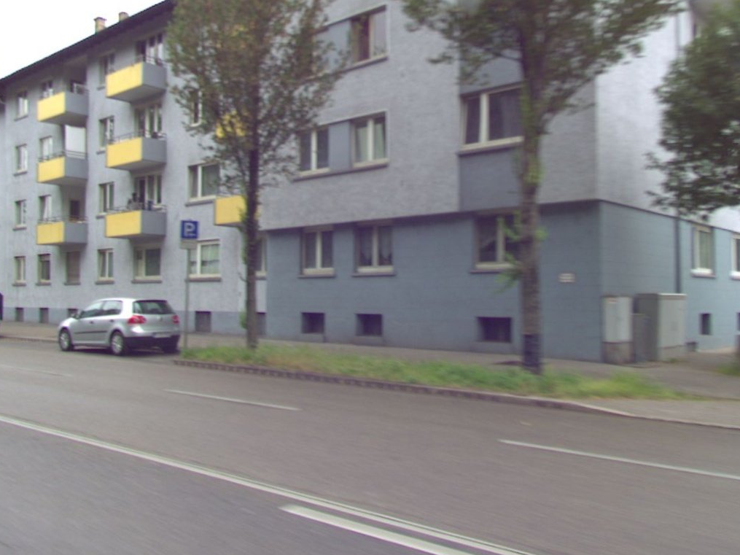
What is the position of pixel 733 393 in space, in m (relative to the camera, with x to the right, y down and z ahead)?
(5.78, 1.79, 11.73)

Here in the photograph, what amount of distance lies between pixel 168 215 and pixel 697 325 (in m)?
18.4

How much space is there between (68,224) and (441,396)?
24.0m

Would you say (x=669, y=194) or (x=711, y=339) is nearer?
(x=669, y=194)

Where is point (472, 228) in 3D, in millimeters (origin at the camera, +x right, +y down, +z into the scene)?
(2412, -1121, 17139)

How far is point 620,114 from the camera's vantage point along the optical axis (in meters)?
16.0

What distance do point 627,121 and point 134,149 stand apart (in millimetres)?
18048

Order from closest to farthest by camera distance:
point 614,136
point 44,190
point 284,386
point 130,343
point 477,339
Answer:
point 284,386 → point 614,136 → point 477,339 → point 130,343 → point 44,190

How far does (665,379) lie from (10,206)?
33.3 m

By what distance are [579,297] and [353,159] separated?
7317mm

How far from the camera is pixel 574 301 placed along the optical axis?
15.5 meters

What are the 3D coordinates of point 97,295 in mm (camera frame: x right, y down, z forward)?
(-11547, 762, 30529)

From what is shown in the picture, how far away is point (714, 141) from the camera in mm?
13976

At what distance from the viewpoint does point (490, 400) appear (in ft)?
36.0

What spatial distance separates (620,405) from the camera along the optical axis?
1030 cm

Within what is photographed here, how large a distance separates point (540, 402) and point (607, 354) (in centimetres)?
476

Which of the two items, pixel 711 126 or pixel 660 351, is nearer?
pixel 711 126

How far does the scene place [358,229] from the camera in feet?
64.5

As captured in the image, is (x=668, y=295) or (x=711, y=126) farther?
(x=668, y=295)

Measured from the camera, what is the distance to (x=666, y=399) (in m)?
10.9

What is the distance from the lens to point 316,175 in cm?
2037

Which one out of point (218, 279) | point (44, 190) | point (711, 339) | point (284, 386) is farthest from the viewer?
point (44, 190)

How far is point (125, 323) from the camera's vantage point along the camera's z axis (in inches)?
726
